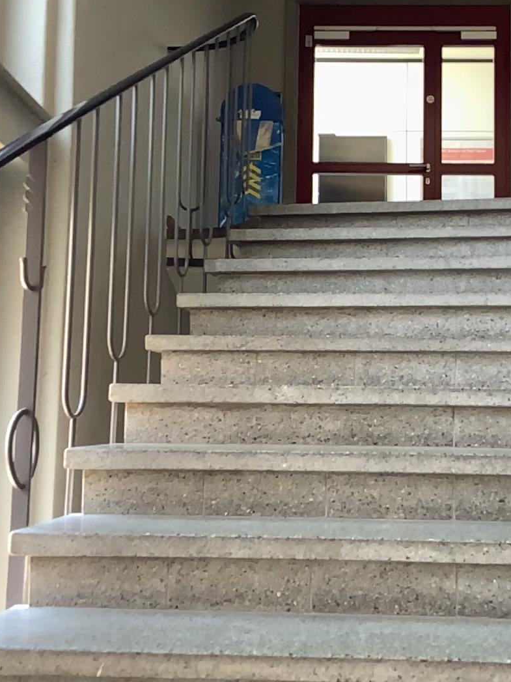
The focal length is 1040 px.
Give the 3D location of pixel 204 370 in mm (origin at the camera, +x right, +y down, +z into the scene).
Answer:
(-156, 89, 3180)

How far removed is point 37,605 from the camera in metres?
2.29

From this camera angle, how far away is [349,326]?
126 inches

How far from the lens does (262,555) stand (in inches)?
86.7

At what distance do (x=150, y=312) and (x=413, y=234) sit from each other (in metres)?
1.10

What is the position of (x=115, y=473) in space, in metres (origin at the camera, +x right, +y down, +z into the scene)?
(-0.35, 0.33, 2.64)

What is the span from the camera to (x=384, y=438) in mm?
2677

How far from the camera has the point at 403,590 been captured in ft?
7.12

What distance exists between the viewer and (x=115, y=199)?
3238mm

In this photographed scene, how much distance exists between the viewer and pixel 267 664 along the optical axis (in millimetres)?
1880

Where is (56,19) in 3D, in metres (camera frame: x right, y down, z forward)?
(-0.66, -1.07, 3.46)

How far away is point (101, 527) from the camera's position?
2.34 metres

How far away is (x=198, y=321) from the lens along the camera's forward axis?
132 inches
